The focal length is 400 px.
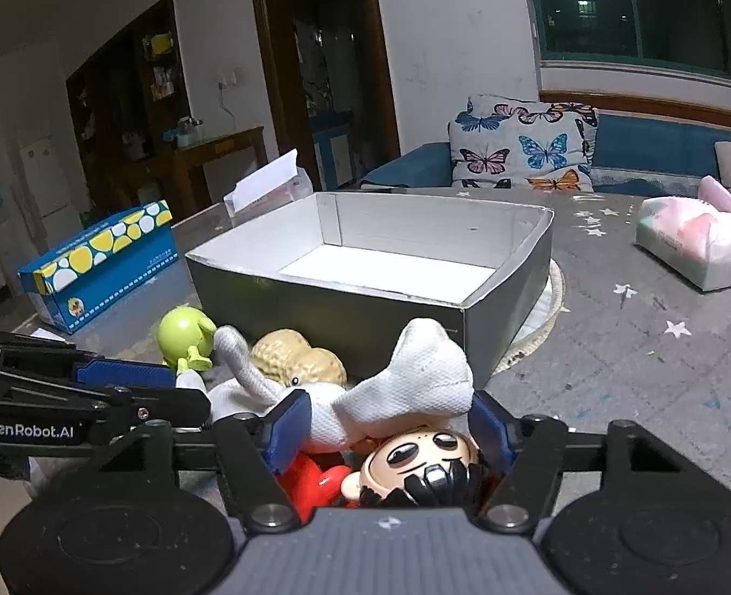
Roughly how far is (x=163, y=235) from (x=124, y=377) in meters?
0.426

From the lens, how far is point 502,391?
237 millimetres

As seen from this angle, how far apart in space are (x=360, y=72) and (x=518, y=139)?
255.4 centimetres

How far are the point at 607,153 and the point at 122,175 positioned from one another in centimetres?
295.9

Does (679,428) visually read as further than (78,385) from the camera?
Yes

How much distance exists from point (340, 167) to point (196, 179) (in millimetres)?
1300

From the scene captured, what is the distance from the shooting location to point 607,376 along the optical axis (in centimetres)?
22.5

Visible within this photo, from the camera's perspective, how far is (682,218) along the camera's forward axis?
0.293 metres

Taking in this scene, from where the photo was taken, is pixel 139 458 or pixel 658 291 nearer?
pixel 139 458

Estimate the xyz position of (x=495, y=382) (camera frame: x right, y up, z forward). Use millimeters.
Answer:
(83, -55, 246)

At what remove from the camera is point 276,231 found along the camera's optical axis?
44.2 centimetres

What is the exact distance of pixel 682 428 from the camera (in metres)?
0.170

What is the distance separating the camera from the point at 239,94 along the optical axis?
7.970 ft

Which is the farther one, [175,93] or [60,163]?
[60,163]

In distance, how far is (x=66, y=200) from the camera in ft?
11.063

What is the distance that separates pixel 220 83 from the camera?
2447 mm

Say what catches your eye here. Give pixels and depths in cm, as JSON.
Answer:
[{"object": "butterfly cushion", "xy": [524, 148], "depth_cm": 148.5}, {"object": "soft tissue pack", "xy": [697, 245], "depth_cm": 26.9}]

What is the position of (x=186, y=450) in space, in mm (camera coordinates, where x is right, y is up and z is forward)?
(-41, -35, 81)
